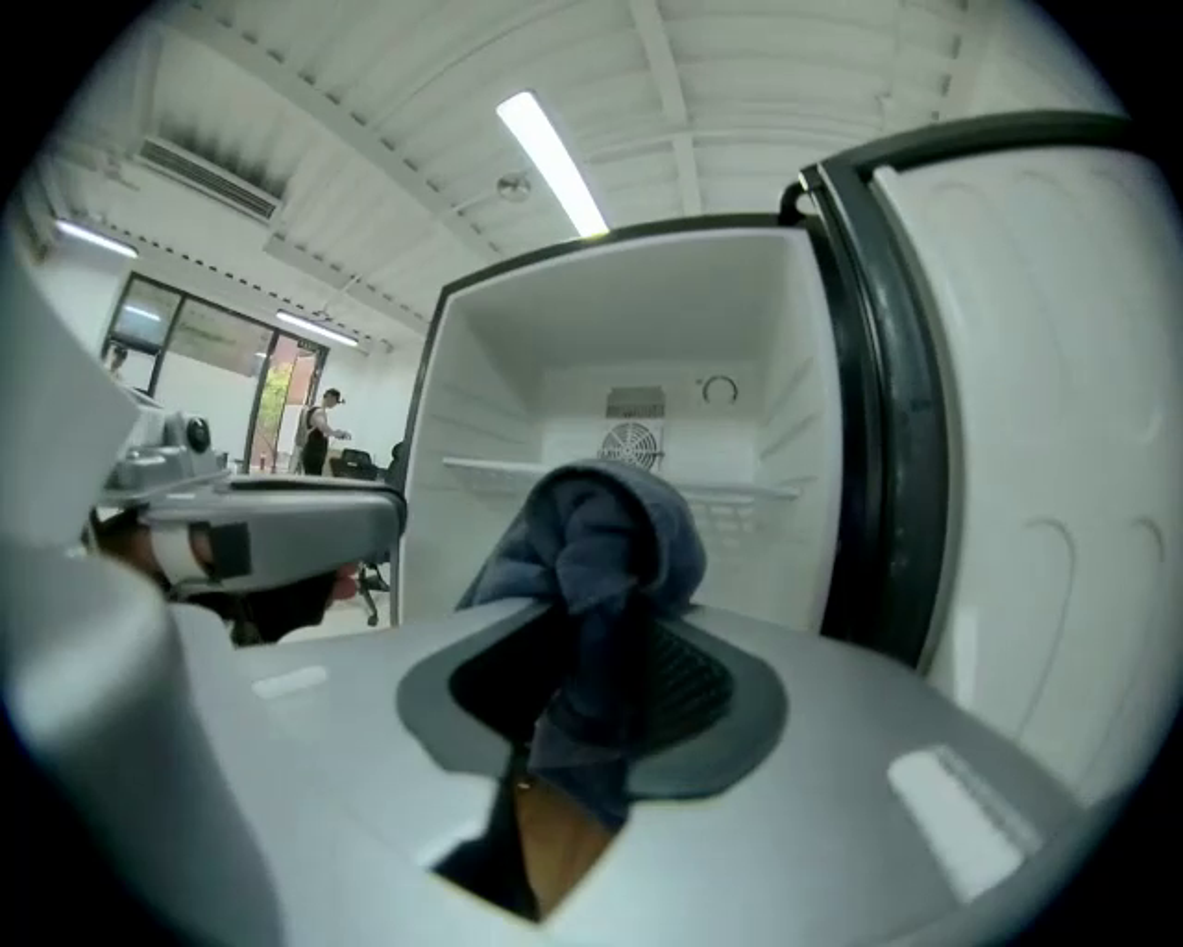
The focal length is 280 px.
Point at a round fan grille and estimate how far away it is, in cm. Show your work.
Location: (631, 442)
Edges: (605, 436), (658, 450)
Size in pixels = sqrt((658 - 605)^2 + (450 - 436)^2) = 55 px
Physical size: about 8.0 cm
Distance = focal length * physical size / size in pixels = 280 * 8.0 / 55 = 40.7 cm
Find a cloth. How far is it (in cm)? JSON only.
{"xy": [601, 541], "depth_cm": 9.7}
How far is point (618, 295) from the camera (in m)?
0.266
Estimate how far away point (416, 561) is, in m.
0.276
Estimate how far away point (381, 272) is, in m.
2.231
